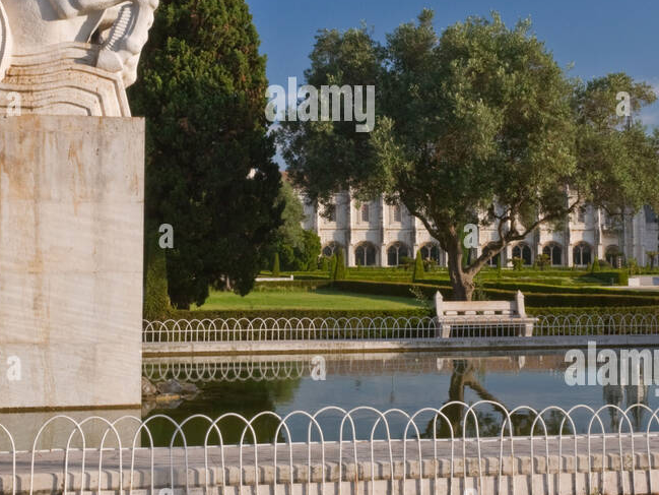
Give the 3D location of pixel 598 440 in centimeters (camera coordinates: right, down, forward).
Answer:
(163, 116, 636)

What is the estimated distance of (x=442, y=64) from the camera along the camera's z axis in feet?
64.6

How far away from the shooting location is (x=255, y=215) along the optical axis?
58.0ft

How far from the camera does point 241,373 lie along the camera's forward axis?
11504mm

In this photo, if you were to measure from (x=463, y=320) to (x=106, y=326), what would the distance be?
8.21 metres

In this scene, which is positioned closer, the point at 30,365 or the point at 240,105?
the point at 30,365

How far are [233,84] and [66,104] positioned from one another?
9.63 meters

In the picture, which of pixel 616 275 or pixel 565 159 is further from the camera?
pixel 616 275

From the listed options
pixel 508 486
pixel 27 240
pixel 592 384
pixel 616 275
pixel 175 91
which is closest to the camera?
pixel 508 486

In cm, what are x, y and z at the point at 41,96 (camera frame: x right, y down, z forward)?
(-236, -123, 827)

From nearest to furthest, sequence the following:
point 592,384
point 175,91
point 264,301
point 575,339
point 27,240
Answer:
point 27,240, point 592,384, point 575,339, point 175,91, point 264,301

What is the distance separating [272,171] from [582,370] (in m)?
7.99

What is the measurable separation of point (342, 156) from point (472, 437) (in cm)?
1306

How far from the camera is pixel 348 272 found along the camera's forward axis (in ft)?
149

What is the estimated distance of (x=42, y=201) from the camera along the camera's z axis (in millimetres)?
8082

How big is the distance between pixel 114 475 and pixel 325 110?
15.4 meters

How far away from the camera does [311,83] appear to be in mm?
21782

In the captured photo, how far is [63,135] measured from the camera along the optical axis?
8112mm

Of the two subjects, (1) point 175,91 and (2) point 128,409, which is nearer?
(2) point 128,409

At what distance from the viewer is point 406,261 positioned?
54968 mm

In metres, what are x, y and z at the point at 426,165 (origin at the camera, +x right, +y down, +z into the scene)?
(1.88, -1.59, 19.74)

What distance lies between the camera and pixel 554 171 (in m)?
19.1

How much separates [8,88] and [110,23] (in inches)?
50.2
